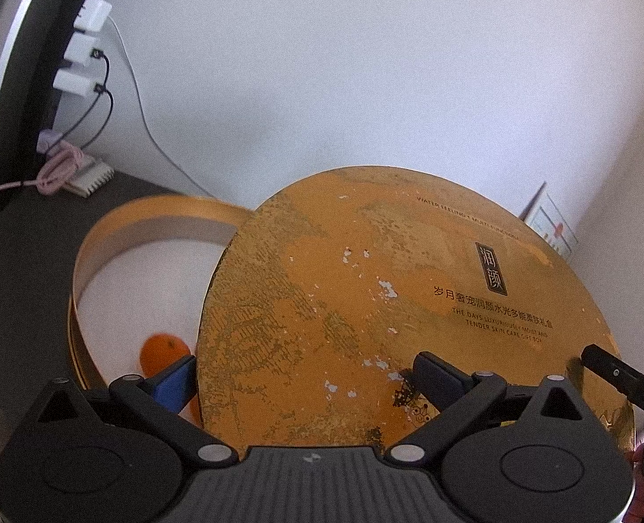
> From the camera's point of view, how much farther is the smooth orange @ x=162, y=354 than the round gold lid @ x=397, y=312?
6 centimeters.
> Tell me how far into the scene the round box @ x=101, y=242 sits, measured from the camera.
27 centimeters.
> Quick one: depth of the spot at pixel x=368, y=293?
16 centimeters.
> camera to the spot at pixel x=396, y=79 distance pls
54 centimeters.
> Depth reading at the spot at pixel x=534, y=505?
4 centimeters.
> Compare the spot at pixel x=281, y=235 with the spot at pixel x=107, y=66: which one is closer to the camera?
The spot at pixel x=281, y=235.
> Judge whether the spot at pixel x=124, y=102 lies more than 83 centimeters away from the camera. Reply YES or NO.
NO.
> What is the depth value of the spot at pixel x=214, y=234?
43 centimeters.
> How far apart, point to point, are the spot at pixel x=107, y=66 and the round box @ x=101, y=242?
33 centimeters.
